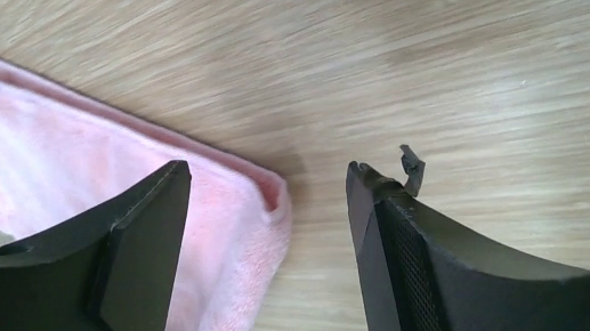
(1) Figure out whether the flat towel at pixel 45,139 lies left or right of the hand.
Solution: From what I can see, left.
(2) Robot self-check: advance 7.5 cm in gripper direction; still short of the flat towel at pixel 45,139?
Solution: yes
